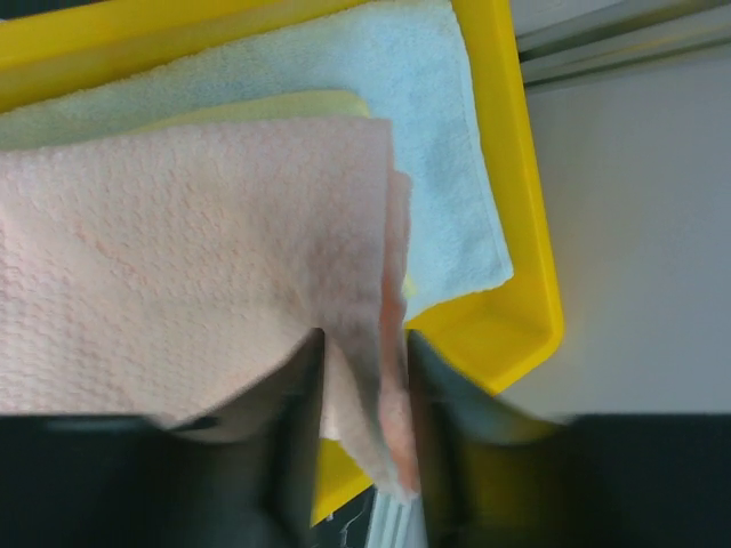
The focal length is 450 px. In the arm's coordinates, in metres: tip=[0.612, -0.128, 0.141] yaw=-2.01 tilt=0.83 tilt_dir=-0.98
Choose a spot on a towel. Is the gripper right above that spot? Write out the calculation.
Towel: at (396, 54)
Going straight down, the gripper lands at: (364, 337)
Offset right in the picture ≈ 0.063 m
Offset up in the picture ≈ 0.117 m
Picture right, in the arm's axes = (cos(yaw), sin(yaw)) = (cos(-2.01), sin(-2.01)) = (-0.425, -0.905)
Picture up, in the arm's axes = (-sin(yaw), cos(yaw)) = (0.905, -0.425)
Move = offset right × picture right + offset up × picture up = 0.063 × (-0.425, -0.905) + 0.117 × (0.905, -0.425) = (0.079, -0.107) m
Goal = tip + move = (0.612, -0.128) + (0.079, -0.107) = (0.691, -0.235) m
Distance to move = √(0.079² + (-0.107)²) = 0.133 m
Lined up (within 0.02 m)? 0.133 ≥ 0.02, so no
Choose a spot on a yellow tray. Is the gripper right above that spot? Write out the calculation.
Yellow tray: at (496, 333)
Going straight down, the gripper lands at: (364, 337)
Offset right in the picture ≈ 0.154 m
Offset up in the picture ≈ -0.049 m
Picture right, in the arm's axes = (cos(yaw), sin(yaw)) = (cos(-2.01), sin(-2.01)) = (-0.425, -0.905)
Picture up, in the arm's axes = (-sin(yaw), cos(yaw)) = (0.905, -0.425)
Move = offset right × picture right + offset up × picture up = 0.154 × (-0.425, -0.905) + (-0.049) × (0.905, -0.425) = (-0.110, -0.119) m
Goal = tip + move = (0.612, -0.128) + (-0.110, -0.119) = (0.502, -0.247) m
Distance to move = √((-0.110)² + (-0.119)²) = 0.162 m
Lined up (within 0.02 m)? 0.162 ≥ 0.02, so no
